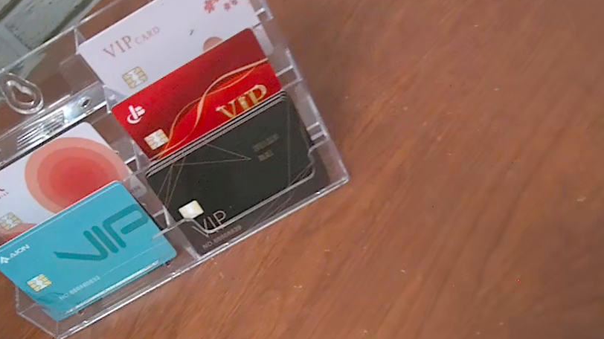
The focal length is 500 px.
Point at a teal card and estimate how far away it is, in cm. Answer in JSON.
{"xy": [85, 247], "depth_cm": 27.6}
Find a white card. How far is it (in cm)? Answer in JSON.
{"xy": [172, 32], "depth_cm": 26.7}
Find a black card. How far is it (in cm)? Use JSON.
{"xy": [243, 172], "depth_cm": 27.6}
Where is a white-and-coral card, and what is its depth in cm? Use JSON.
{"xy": [50, 172], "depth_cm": 26.2}
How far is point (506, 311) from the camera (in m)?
0.227
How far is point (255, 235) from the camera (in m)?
0.294
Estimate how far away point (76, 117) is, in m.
0.261
